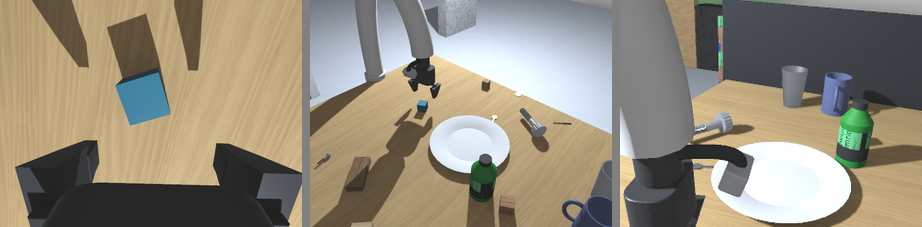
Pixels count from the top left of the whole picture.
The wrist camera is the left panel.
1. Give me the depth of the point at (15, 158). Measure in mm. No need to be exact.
186mm
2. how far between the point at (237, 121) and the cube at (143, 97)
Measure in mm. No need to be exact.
91mm
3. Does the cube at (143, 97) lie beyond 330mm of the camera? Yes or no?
No
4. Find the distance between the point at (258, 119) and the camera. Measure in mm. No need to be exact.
167mm
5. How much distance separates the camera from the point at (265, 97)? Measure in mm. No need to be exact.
160mm
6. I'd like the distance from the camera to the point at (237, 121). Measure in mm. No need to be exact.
168mm
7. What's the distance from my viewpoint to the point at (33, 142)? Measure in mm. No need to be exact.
180mm
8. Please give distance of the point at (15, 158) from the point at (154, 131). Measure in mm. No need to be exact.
140mm
